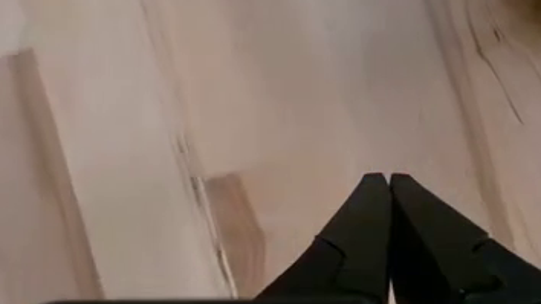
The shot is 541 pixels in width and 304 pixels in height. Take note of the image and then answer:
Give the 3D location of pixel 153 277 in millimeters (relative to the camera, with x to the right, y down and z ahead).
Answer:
(-37, 40, 173)

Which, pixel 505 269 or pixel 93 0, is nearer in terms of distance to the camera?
pixel 505 269

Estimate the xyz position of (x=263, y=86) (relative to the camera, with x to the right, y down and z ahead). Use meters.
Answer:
(-0.002, -0.021, 0.156)

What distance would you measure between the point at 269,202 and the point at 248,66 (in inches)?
1.70

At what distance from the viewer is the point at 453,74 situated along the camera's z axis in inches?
5.55

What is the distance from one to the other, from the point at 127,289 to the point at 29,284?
0.115 feet

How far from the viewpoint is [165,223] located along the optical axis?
17.0cm

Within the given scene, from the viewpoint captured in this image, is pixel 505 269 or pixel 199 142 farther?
pixel 199 142

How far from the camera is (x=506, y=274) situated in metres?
0.061

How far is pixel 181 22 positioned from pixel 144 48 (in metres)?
0.015

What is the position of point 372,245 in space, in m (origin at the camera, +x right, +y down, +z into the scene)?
(0.015, 0.013, 0.072)

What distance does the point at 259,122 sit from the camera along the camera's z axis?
158 millimetres

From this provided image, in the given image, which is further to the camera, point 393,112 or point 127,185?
point 127,185

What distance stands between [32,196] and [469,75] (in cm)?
14.8

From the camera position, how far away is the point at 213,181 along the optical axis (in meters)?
0.164

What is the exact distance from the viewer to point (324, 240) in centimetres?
7.4

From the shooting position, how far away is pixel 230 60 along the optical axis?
15.8 cm

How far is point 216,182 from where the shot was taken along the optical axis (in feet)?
0.538

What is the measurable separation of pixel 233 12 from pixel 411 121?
65 mm

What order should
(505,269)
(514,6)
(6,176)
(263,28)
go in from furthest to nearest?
(6,176) > (263,28) > (514,6) > (505,269)

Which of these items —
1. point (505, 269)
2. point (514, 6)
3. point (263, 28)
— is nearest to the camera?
point (505, 269)

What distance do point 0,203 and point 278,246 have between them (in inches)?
3.80

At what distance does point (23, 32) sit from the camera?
0.572 feet
